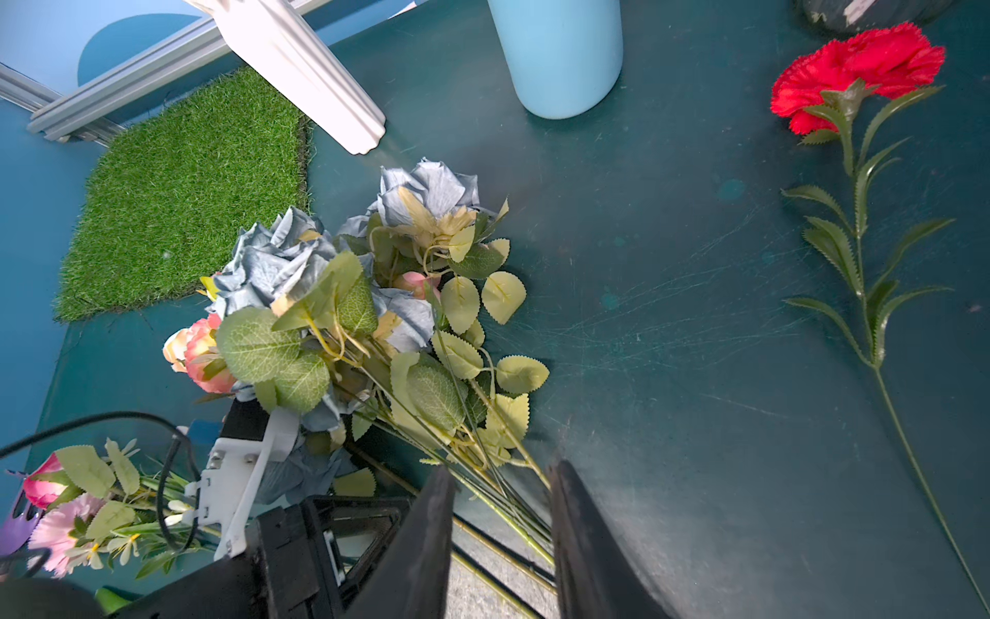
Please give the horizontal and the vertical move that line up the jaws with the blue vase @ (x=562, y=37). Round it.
right 5 centimetres, up 13 centimetres

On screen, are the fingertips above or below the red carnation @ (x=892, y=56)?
below

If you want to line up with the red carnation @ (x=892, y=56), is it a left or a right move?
right

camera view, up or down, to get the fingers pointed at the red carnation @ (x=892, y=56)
up

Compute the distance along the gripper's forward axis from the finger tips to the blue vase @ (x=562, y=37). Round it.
roughly 24 centimetres

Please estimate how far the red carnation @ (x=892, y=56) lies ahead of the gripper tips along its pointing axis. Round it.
roughly 18 centimetres

